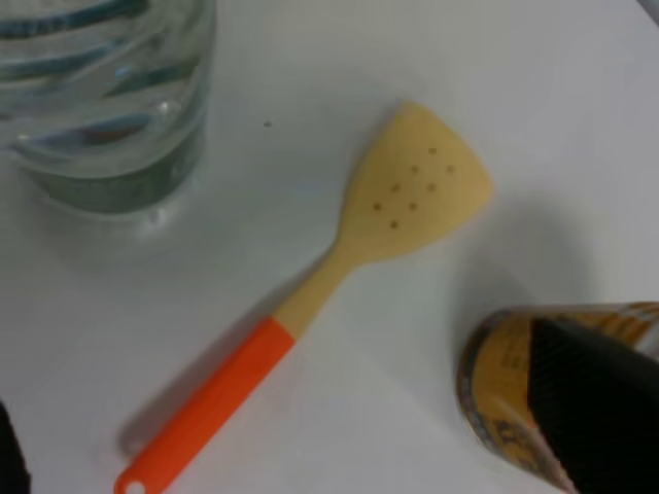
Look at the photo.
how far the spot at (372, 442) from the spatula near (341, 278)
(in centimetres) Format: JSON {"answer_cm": 5.4}
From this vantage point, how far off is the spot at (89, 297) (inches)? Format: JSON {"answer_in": 7.5}
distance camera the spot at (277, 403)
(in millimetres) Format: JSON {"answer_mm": 197}
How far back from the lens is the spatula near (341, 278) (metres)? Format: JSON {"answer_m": 0.209}
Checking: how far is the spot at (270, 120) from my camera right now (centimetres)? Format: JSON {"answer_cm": 21.0}
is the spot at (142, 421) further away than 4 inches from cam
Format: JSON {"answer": true}
